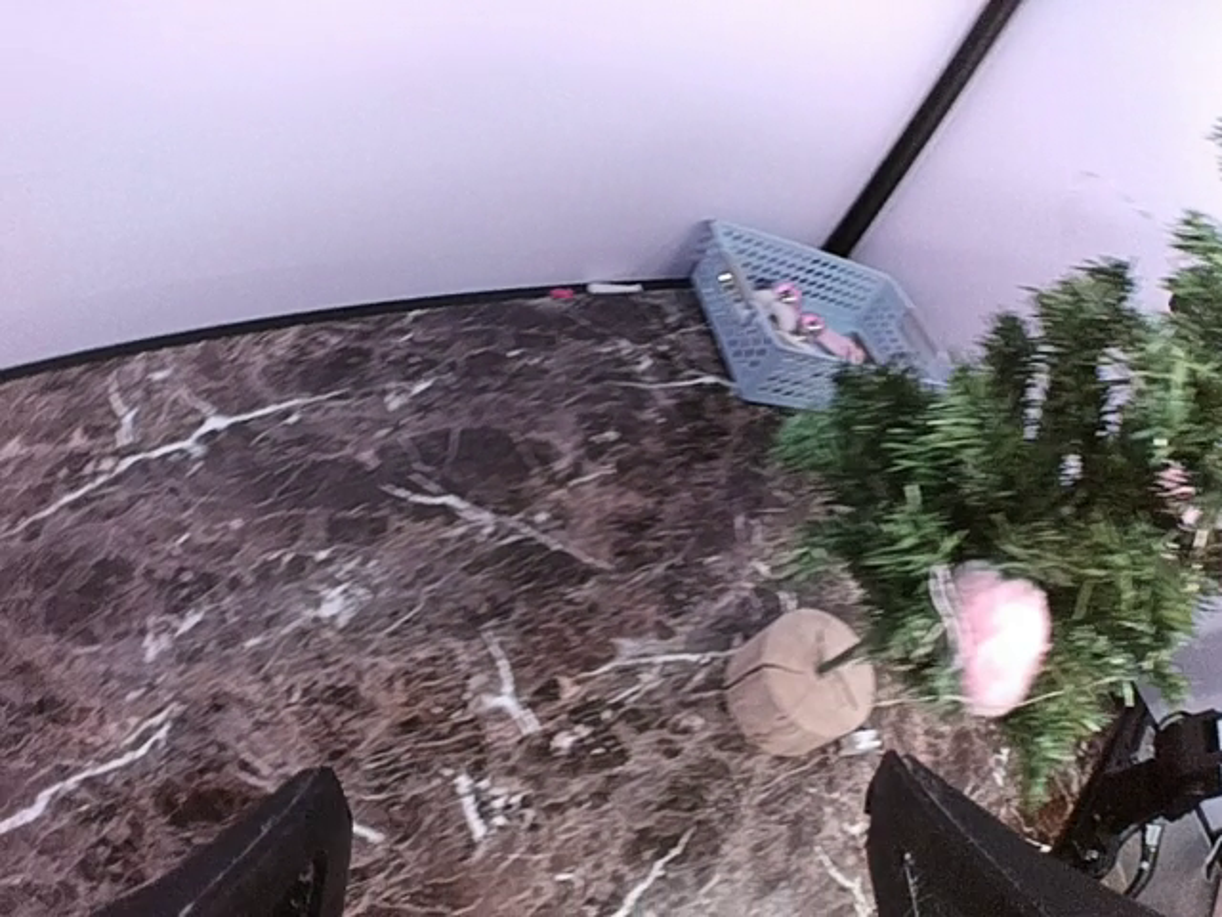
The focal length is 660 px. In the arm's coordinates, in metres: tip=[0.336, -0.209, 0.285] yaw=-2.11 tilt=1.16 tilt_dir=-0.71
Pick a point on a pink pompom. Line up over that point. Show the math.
Pink pompom: pixel (1003, 616)
Where the gripper would land: (415, 884)
Gap right in the picture ≈ 0.176 m
Gap up in the picture ≈ 0.074 m
Picture right, in the arm's axes = (cos(yaw), sin(yaw)) = (cos(-2.11), sin(-2.11)) = (-0.513, -0.858)
Picture up, in the arm's axes = (-sin(yaw), cos(yaw)) = (0.858, -0.513)
Move = gap right × picture right + gap up × picture up = 0.176 × (-0.513, -0.858) + 0.074 × (0.858, -0.513) = (-0.027, -0.189) m
Target = tip + move = (0.336, -0.209) + (-0.027, -0.189) = (0.309, -0.398) m
Length of the move = √((-0.027)² + (-0.189)²) = 0.191 m
Lined up already (within 0.02 m)? 0.191 ≥ 0.02, so no
